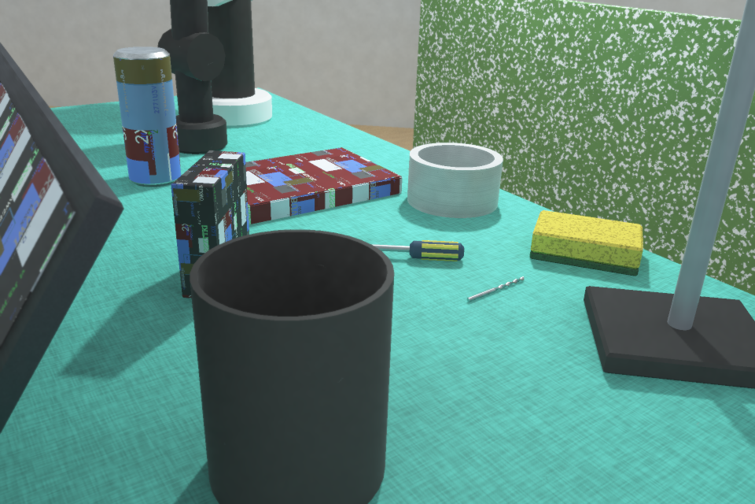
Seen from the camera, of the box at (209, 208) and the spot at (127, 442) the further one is the box at (209, 208).
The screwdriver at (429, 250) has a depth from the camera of 552 mm.
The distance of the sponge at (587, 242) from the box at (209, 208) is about 299 mm.
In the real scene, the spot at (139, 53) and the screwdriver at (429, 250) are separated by 340 mm, point to point.
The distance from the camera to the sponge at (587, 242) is 546 mm.
